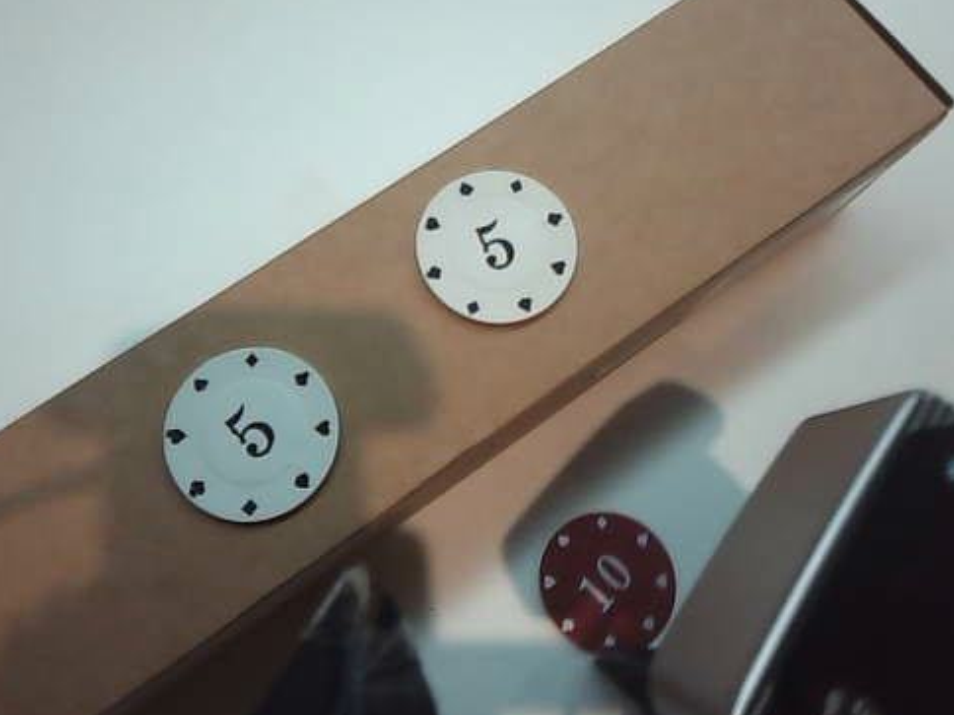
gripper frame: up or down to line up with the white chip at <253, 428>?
Down.
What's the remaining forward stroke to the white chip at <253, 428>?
Roughly 4 inches.
